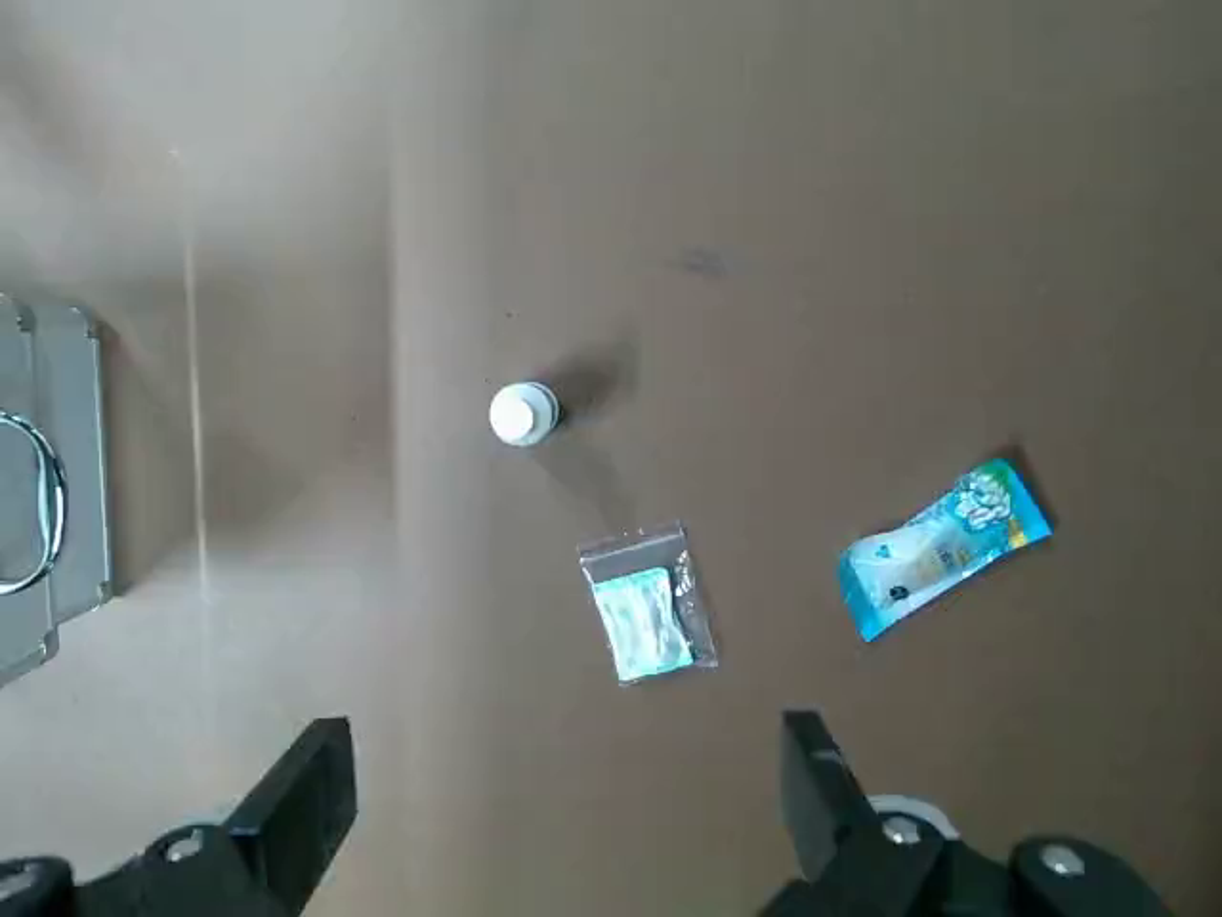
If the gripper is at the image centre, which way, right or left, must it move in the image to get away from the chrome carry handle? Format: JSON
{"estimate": "right"}
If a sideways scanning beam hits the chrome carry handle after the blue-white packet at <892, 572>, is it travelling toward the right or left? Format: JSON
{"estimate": "left"}
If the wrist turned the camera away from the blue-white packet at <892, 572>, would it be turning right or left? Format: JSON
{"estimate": "left"}
